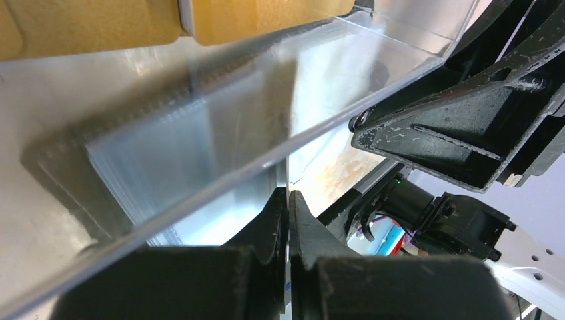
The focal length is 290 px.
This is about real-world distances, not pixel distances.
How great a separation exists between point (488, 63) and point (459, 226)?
0.236 m

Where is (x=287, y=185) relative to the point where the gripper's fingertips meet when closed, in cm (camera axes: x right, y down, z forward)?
(0.0, -0.2, 4.6)

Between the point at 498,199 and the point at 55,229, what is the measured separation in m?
0.751

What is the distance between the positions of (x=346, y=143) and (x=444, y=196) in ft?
0.780

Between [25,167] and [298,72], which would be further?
[298,72]

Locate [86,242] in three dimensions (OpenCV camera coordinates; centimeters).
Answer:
(-7.0, 2.9, 10.0)

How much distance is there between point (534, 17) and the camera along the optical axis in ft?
0.513

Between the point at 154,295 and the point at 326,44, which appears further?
the point at 326,44

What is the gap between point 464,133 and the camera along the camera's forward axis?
164 millimetres

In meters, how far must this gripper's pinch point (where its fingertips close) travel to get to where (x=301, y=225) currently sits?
0.054

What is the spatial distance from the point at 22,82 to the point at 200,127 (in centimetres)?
5.2

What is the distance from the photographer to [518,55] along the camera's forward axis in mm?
137

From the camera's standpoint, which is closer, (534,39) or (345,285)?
(345,285)

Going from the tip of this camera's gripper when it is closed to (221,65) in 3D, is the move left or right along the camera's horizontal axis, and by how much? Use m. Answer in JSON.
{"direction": "left", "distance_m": 0.024}

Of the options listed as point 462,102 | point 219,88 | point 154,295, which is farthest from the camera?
point 462,102

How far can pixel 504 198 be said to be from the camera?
608 mm

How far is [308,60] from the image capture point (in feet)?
0.438

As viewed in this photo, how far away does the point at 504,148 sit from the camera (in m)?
0.155

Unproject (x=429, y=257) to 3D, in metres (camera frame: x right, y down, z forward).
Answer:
(0.017, 0.011, 0.034)

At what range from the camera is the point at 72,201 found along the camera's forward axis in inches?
3.45

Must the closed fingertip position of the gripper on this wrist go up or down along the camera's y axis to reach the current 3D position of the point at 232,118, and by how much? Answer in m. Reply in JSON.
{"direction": "up", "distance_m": 0.037}

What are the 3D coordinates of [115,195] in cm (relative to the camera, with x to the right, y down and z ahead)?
(-5.9, 1.2, 9.8)

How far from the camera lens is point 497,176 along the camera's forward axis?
0.163m

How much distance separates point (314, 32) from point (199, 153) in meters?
0.075

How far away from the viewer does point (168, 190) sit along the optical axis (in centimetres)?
11.5

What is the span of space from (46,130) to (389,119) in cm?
15.3

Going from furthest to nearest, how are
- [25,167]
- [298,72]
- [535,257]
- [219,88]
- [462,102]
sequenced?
[535,257]
[462,102]
[298,72]
[219,88]
[25,167]
